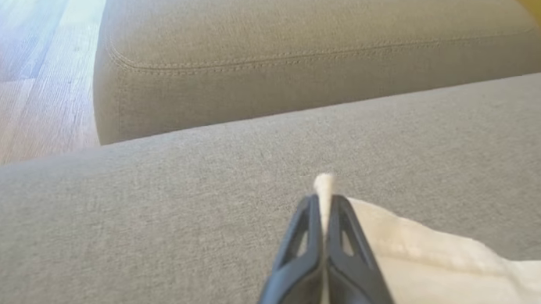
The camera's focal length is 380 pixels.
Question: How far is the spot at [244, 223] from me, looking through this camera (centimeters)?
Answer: 17.7 centimeters

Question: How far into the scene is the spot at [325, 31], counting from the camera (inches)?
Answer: 16.2 inches

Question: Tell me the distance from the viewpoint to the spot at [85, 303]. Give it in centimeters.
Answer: 15.2 centimeters

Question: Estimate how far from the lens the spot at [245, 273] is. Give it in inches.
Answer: 6.1 inches

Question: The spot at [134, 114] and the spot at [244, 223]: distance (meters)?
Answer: 0.260 meters

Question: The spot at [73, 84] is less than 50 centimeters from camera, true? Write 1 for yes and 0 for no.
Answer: 0

